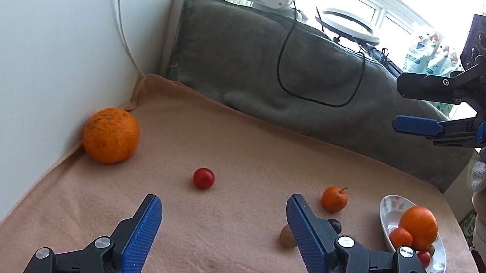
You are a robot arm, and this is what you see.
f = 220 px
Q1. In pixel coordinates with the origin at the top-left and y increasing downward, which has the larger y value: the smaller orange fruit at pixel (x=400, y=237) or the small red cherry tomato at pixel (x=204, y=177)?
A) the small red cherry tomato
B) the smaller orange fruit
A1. B)

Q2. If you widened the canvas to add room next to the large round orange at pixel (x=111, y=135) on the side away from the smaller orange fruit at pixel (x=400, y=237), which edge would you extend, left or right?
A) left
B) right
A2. A)

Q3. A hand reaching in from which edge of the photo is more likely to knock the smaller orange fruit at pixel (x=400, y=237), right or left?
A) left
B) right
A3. B)

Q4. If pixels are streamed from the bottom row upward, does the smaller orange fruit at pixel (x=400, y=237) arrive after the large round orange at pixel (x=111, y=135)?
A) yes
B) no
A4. B)

